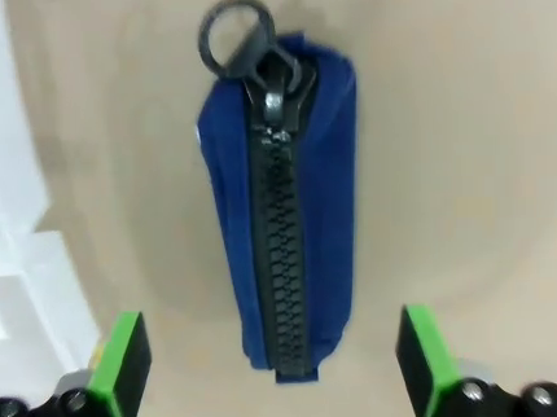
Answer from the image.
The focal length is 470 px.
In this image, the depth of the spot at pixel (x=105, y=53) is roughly 28 centimetres.
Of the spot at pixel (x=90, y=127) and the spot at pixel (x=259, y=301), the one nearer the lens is the spot at pixel (x=259, y=301).
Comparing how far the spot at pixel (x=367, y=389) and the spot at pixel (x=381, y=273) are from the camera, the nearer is the spot at pixel (x=381, y=273).
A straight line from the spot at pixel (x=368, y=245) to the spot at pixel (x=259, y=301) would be 12 centimetres long.
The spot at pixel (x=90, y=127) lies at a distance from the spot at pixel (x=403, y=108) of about 21 centimetres.
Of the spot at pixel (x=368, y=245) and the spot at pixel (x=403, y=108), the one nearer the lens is the spot at pixel (x=403, y=108).
